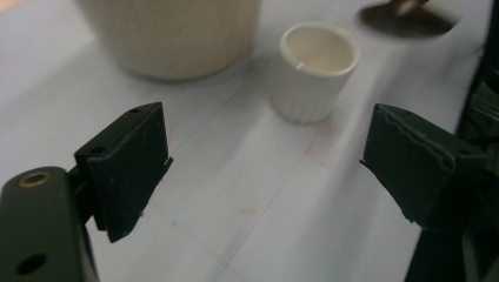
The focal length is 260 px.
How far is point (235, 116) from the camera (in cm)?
24.9
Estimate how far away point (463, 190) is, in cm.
6.8
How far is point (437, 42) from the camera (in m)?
0.330
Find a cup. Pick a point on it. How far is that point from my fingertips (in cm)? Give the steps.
Where the fingertips would meet: at (260, 130), depth ≈ 10.8 cm
Cup: at (319, 51), depth ≈ 22.9 cm
Ahead = object depth − fingertip depth = 22.9 − 10.8 = 12.1 cm
Right of the fingertips ≈ 5.8 cm
Down from the fingertips ≈ -7.7 cm
Straight-line distance = √(ahead² + right² + down²) = √(12.1² + 5.8² + (-7.7)²) = 15.5 cm
